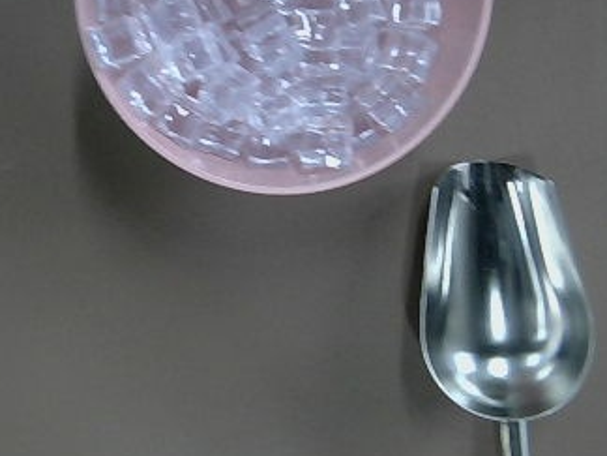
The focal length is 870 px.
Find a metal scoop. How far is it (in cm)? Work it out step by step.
Location: (504, 310)
Edge pixels: (431, 373), (583, 373)
Apparent span = 583 - 431 = 152 px
Physical span ≈ 8.8 cm
Depth = focal length × physical span / apparent span = 870 × 8.8 / 152 = 50.4 cm
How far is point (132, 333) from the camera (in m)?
0.52
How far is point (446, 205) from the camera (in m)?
0.50
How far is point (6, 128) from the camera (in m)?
0.50
